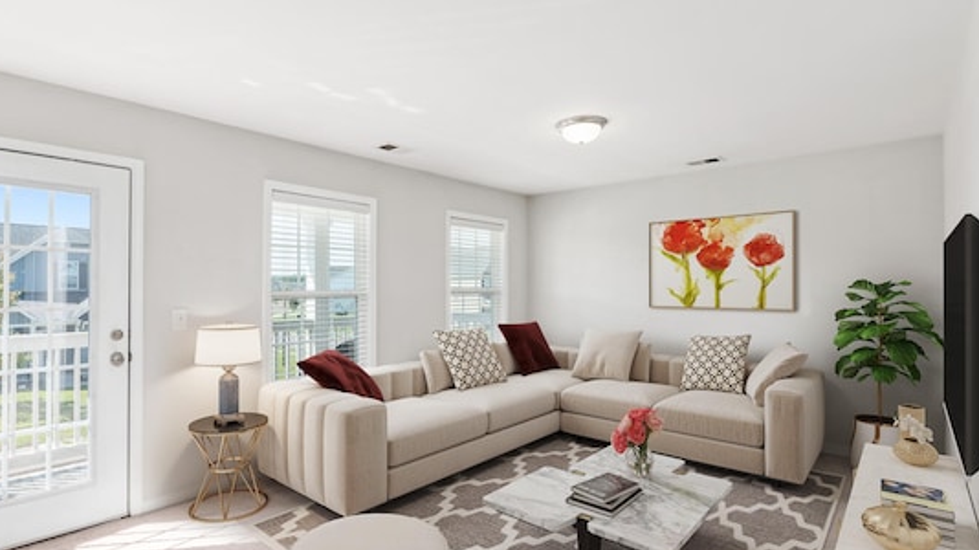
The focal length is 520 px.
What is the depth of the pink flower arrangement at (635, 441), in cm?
266.4
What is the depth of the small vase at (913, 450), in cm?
239.8
